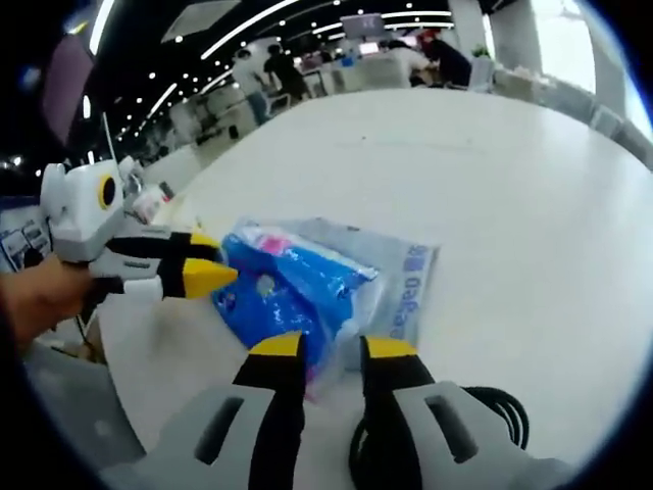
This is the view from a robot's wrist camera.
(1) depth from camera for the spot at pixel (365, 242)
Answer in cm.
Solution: Its depth is about 19.1cm.
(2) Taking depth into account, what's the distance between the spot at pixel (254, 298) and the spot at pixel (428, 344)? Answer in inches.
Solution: Around 5.2in.
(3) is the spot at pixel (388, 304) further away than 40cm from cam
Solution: no
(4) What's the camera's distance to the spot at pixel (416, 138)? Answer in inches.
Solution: About 13.2in from the camera.
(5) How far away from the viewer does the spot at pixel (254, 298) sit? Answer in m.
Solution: That's 0.158m.
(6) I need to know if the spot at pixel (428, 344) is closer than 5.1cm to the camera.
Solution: no
